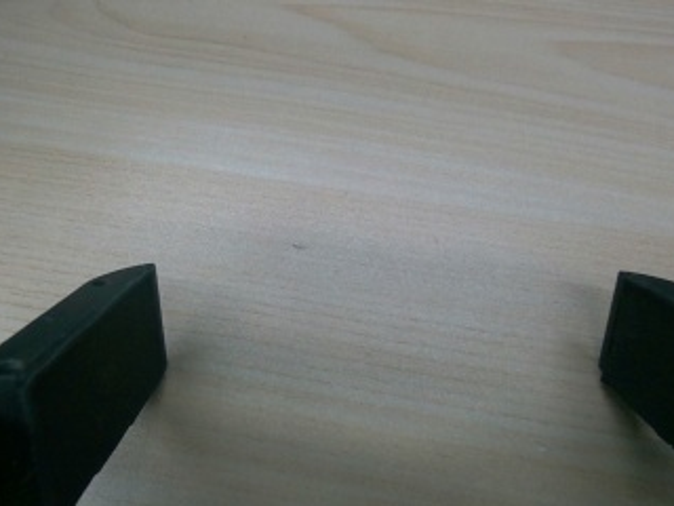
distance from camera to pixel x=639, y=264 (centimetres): 8.1
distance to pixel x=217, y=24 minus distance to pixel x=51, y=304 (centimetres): 3.5
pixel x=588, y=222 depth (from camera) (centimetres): 8.5
